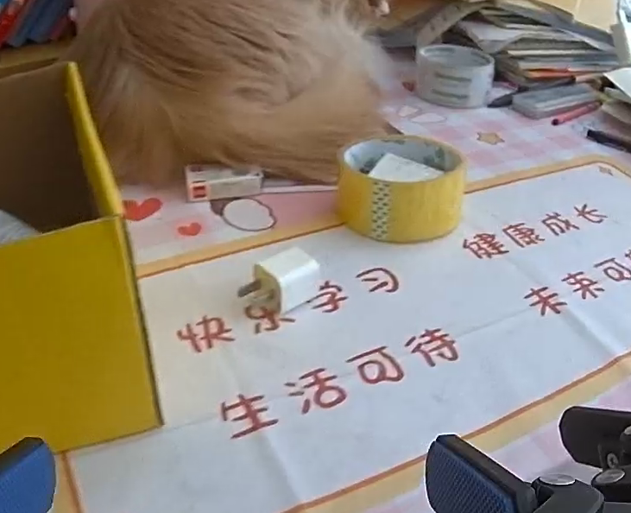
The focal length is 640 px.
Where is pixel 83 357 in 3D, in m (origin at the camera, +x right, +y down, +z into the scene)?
(-0.093, 0.041, 0.246)

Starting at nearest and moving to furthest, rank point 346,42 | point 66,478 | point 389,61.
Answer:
point 66,478 < point 346,42 < point 389,61

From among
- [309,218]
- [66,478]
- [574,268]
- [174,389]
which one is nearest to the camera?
[66,478]

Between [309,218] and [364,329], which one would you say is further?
[309,218]

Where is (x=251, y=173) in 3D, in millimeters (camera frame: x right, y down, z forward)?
(-46, -61, 467)

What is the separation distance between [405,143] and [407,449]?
24.7 centimetres

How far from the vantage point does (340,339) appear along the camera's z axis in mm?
344

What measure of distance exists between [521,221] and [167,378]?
276 millimetres

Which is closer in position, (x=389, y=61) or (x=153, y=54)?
(x=153, y=54)

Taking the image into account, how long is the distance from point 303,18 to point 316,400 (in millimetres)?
350

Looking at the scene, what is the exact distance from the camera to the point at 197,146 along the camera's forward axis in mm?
459

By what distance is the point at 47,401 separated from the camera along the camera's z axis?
9.81 inches

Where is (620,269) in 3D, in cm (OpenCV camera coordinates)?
(21.0, 0.7, 40.8)

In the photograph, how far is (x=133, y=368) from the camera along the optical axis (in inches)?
10.28

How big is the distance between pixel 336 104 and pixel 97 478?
0.364 m

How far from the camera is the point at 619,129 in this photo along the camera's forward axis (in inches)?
23.72

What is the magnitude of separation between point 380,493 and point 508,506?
17.9 centimetres

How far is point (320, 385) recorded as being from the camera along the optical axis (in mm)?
316

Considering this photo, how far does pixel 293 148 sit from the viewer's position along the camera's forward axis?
0.485 m

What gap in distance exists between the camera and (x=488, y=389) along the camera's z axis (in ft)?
1.041

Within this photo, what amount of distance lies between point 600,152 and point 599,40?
201mm

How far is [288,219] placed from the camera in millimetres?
442
